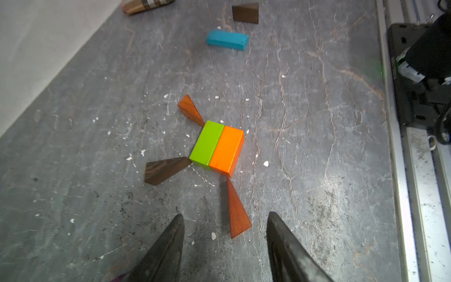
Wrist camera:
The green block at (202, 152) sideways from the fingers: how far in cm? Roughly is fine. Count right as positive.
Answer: -3
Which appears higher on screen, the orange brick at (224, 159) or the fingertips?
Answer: the orange brick at (224, 159)
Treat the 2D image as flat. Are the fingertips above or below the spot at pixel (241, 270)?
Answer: above
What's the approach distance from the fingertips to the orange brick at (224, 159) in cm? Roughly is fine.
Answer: 11
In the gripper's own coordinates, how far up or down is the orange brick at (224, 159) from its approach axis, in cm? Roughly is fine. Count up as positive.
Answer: -3
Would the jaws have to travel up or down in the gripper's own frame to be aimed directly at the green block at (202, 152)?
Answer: down
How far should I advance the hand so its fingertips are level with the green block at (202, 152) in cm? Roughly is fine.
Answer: 12
